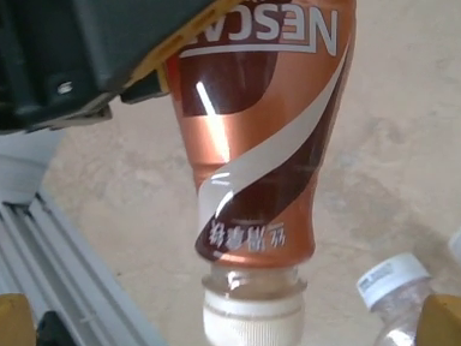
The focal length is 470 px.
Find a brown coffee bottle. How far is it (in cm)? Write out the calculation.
Position in the image: (257, 83)
Edges: (170, 86), (334, 115)
Span in the image = sqrt((334 - 170)^2 + (115 - 86)^2) = 167 px
True span: about 4.8 cm
Depth = focal length * true span / span in the image = 470 * 4.8 / 167 = 13.5 cm
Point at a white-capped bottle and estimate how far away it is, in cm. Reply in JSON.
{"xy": [394, 290], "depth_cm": 26.1}
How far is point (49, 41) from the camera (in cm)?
11.2
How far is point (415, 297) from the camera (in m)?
0.262
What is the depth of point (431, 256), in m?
0.292
